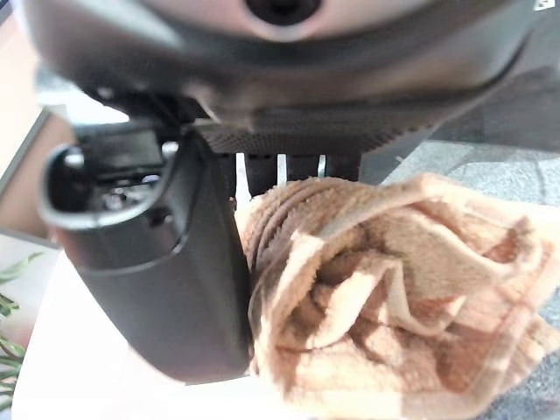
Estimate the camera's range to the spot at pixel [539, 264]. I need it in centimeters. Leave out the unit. 7.7
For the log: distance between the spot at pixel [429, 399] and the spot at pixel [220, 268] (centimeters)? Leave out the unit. 7.0
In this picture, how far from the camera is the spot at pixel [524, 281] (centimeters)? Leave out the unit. 7.7
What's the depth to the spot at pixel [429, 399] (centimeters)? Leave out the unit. 7.5
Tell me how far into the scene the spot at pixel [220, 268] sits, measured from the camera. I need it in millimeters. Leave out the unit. 66
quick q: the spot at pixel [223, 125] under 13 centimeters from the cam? yes
